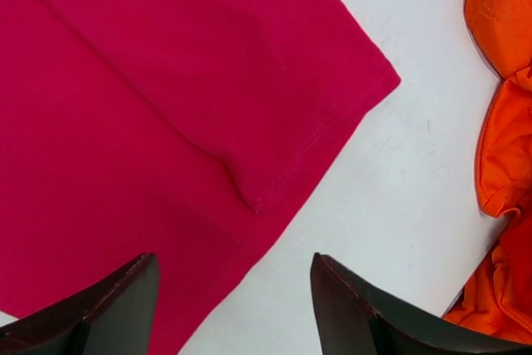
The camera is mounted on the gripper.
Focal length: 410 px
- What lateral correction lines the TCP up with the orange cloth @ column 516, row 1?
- 0.248 metres right
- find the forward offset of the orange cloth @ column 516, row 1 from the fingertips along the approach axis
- 0.287 metres
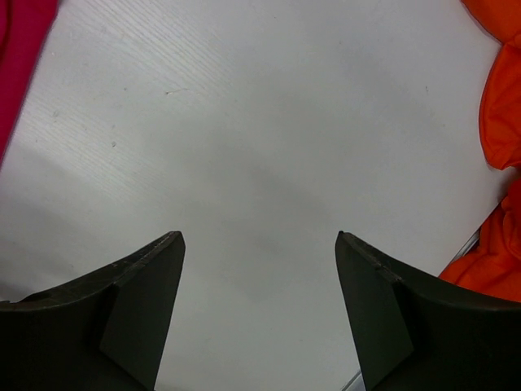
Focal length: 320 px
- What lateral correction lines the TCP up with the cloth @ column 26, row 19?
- 0.186 metres left
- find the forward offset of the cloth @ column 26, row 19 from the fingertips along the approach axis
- 0.188 metres
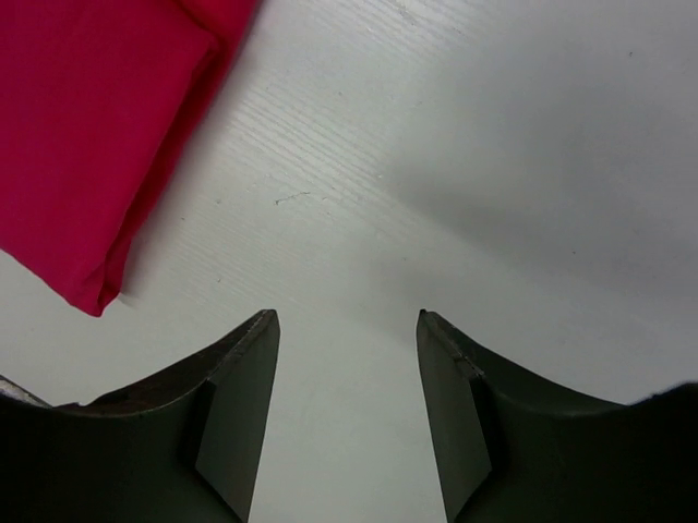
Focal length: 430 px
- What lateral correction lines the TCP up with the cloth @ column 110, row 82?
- 0.118 metres left
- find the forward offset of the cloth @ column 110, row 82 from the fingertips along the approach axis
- 0.122 metres
